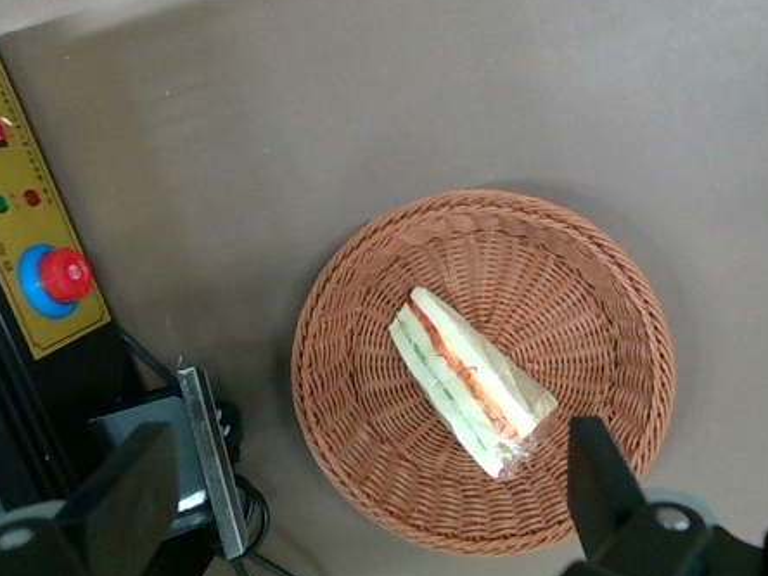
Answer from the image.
What's the actual width across the sandwich seen at (471, 379)? (in cm) Best guess: 6.1 cm.
From the sandwich seen at (471, 379), how far is the basket seen at (595, 284)? (in cm) They're about 13.2 cm apart.
